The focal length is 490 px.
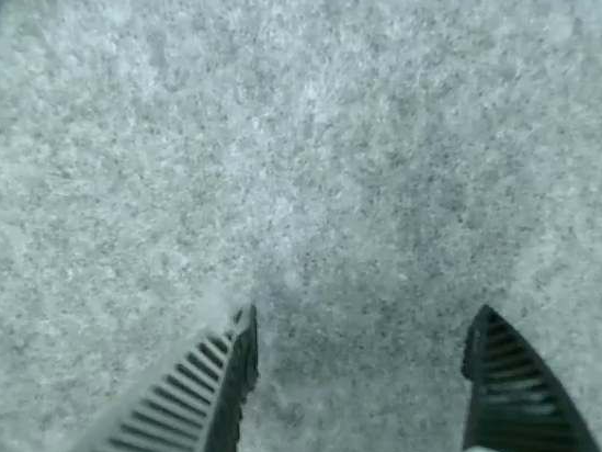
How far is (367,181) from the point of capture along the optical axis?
0.473ft

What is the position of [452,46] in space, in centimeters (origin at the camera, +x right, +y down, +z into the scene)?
(4.1, -4.9, 13.8)

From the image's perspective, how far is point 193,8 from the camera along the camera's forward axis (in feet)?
0.412

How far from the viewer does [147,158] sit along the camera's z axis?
5.22 inches

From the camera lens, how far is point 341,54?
134 millimetres

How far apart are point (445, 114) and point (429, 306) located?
0.195ft

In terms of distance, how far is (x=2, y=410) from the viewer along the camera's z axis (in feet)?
0.469

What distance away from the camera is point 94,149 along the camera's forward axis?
0.427ft

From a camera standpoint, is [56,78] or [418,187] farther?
[418,187]

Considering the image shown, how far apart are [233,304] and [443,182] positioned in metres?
0.072

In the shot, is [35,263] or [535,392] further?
[35,263]

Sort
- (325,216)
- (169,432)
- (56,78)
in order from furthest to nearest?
1. (325,216)
2. (56,78)
3. (169,432)

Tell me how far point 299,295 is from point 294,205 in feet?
0.092

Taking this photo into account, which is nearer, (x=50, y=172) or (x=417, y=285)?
(x=50, y=172)

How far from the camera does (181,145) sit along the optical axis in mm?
133

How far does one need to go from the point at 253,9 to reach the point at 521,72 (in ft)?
0.252

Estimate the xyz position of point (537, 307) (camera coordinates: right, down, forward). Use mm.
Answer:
(78, 27, 164)

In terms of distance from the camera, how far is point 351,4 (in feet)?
0.431

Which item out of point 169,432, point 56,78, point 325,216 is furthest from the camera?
point 325,216

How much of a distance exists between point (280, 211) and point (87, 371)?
74mm

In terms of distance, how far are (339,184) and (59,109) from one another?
0.076m

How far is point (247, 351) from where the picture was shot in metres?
0.116

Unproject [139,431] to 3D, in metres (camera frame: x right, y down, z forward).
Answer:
(-0.027, 0.035, 0.083)
